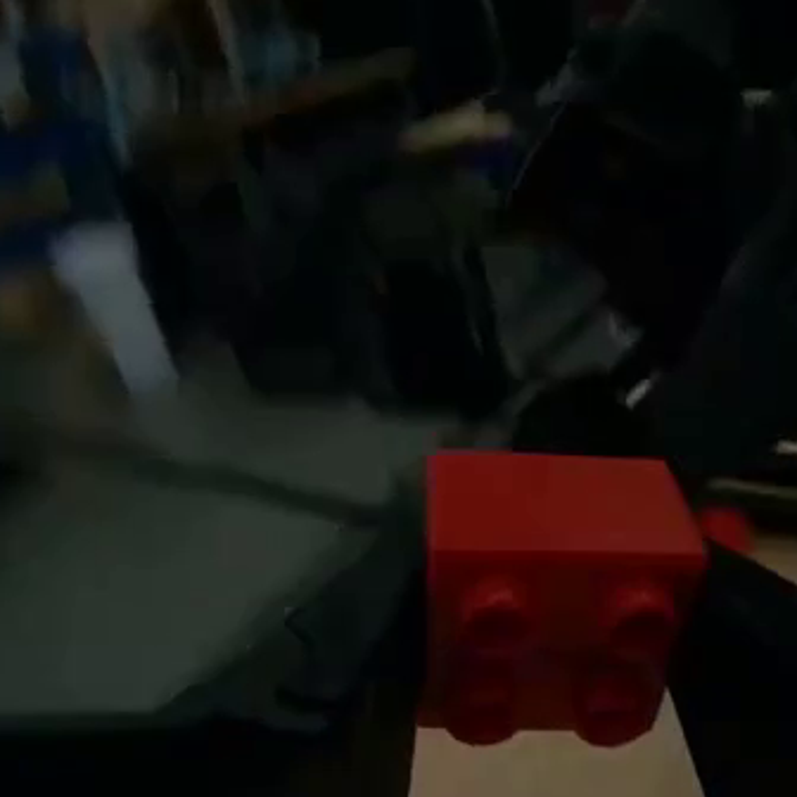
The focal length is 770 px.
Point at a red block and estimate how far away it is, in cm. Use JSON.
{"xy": [565, 556], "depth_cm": 8.5}
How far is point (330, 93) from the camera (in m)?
3.421
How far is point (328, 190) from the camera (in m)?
3.393
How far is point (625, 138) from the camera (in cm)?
20.0
